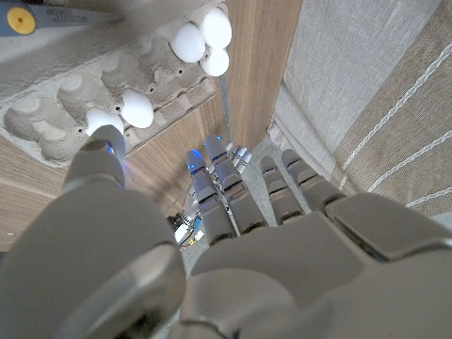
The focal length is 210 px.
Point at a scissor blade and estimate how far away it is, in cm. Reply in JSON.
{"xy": [53, 15], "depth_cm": 17.4}
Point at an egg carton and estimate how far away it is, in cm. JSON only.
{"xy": [109, 59], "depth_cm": 22.5}
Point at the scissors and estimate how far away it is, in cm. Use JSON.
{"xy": [3, 19], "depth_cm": 14.8}
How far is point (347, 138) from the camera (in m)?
0.654
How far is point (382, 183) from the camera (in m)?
0.667
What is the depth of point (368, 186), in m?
0.730
